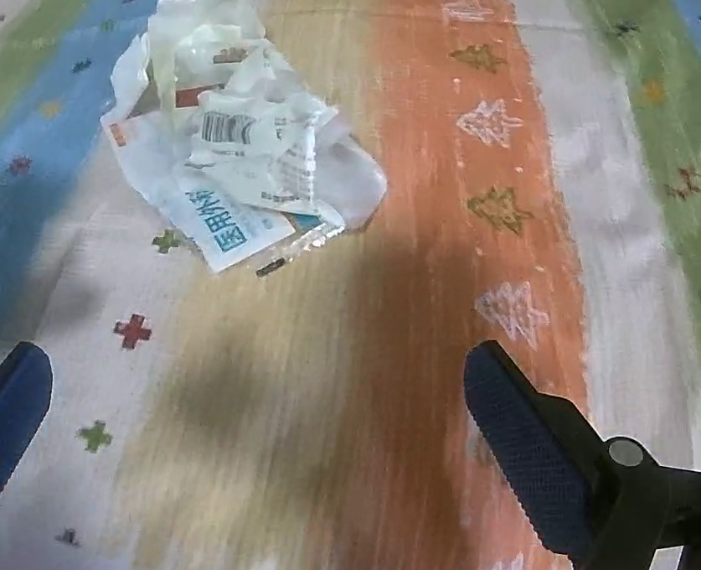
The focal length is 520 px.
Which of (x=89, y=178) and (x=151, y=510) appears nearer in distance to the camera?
(x=151, y=510)

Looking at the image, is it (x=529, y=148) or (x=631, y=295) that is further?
(x=529, y=148)

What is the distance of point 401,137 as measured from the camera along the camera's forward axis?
31.4cm

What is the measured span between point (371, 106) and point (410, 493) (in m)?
0.239

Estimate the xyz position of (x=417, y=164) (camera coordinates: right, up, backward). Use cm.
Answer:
(4.1, 7.1, -30.4)

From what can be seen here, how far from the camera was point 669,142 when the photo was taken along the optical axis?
30.8 centimetres

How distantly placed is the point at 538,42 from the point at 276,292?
0.289 meters

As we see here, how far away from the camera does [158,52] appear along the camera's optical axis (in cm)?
28.4

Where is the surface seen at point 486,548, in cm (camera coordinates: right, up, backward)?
(6.3, -11.5, -19.9)

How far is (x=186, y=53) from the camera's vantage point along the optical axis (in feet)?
0.943

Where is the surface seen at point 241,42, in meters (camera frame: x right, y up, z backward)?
(-0.065, 0.150, -0.289)

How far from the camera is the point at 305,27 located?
376 mm

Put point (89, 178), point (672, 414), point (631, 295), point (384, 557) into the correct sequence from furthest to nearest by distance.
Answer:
point (89, 178) → point (631, 295) → point (672, 414) → point (384, 557)

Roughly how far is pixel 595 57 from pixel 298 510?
37.7cm

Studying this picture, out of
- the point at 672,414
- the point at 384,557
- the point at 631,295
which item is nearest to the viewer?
the point at 384,557

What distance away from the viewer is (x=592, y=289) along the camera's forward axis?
0.854ft

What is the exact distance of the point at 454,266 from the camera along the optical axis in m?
0.269

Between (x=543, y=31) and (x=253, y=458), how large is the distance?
0.379 m

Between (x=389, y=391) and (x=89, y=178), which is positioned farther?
(x=89, y=178)

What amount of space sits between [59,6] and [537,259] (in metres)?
0.535

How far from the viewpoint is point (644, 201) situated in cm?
28.7

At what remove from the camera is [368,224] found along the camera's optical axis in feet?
0.933
